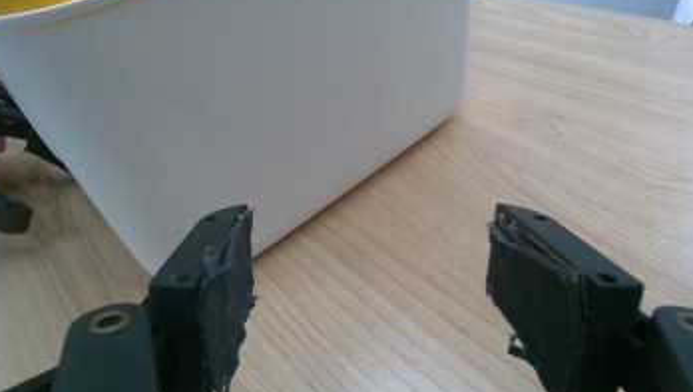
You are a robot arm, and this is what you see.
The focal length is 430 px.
<question>what is distance of the point at column 32, row 331 to the camera
(1) 8 in (2) 4 in (3) 2 in</question>
<answer>(1)</answer>
<question>What is the depth value of the point at column 427, row 46?
(1) 10 in (2) 5 in (3) 21 in (4) 2 in</question>
<answer>(1)</answer>
<question>What's the range from the camera to the point at column 301, row 26?
(1) 7 in (2) 4 in (3) 2 in (4) 1 in</question>
<answer>(1)</answer>
<question>Which one is less deep in the scene, the point at column 168, row 56 or the point at column 492, row 369?
(1) the point at column 168, row 56 (2) the point at column 492, row 369</question>
<answer>(1)</answer>
<question>So how far away from us is the point at column 130, row 6 in this picture?
(1) 5 in (2) 3 in</question>
<answer>(1)</answer>
<question>The point at column 427, row 46 from the point at column 492, row 369, distance?
(1) 7 in (2) 12 in</question>
<answer>(1)</answer>
<question>What is the distance between the camera and the point at column 297, row 371?
(1) 3 in (2) 7 in (3) 2 in</question>
<answer>(2)</answer>
